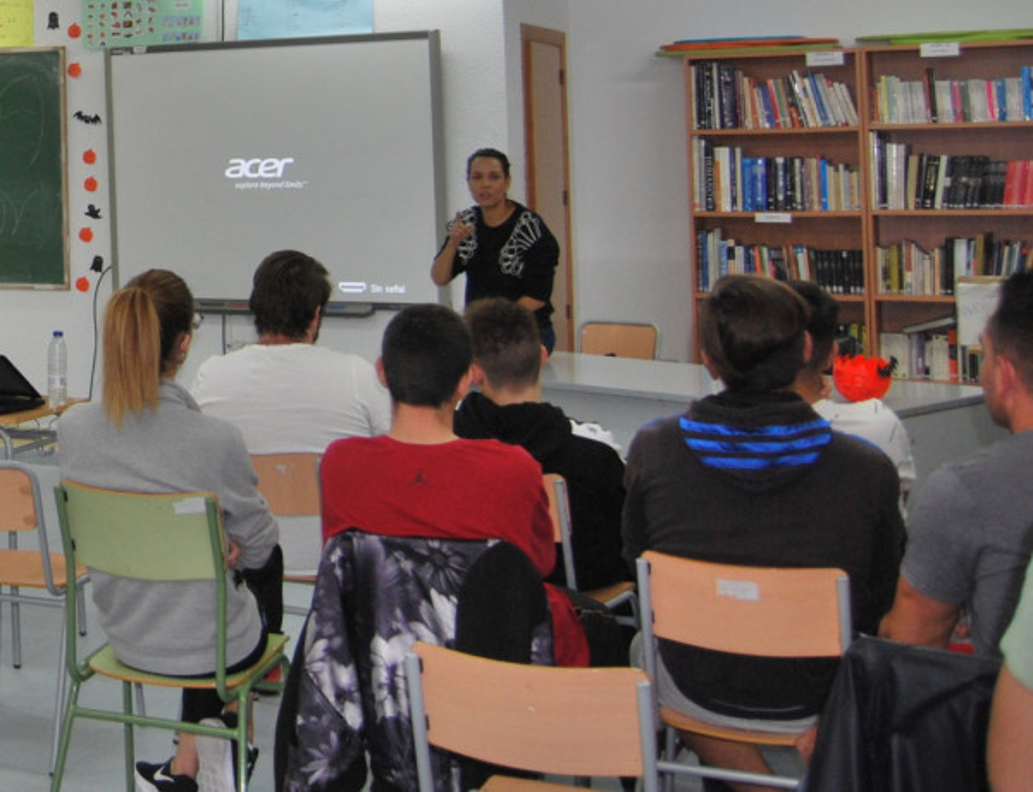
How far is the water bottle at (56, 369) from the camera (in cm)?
539.1
